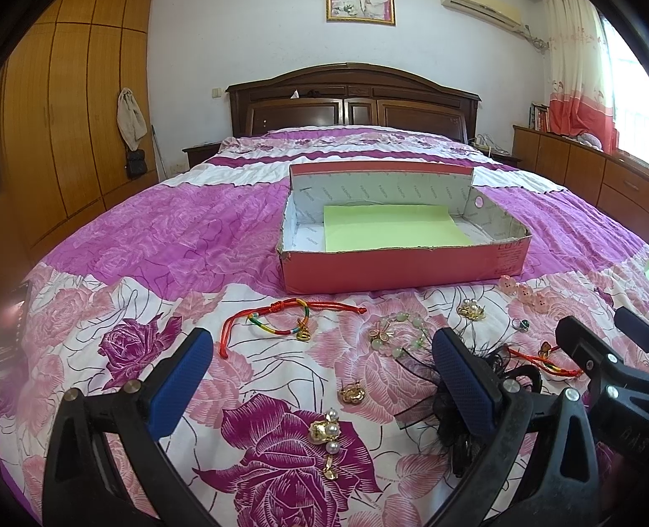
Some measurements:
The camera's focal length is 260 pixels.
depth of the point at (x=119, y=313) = 0.183m.
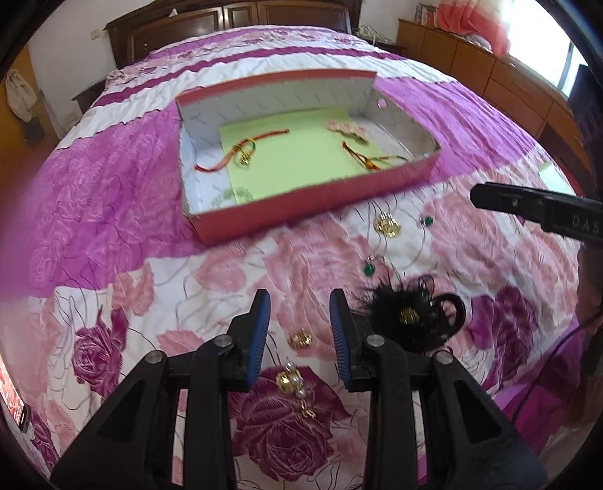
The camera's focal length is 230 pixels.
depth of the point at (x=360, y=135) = 0.271m.
